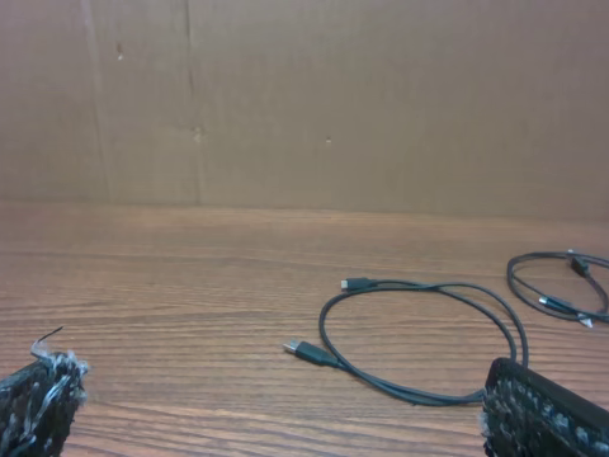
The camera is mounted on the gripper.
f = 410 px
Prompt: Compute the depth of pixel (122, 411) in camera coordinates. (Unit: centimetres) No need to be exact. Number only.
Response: 30

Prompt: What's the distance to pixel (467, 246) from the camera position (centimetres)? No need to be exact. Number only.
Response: 54

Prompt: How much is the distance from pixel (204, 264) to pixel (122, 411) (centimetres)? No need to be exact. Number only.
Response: 21

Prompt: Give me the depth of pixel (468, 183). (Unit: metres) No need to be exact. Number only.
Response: 0.62

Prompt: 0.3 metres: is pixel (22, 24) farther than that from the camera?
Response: yes

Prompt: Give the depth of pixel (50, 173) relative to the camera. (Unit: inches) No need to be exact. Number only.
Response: 25

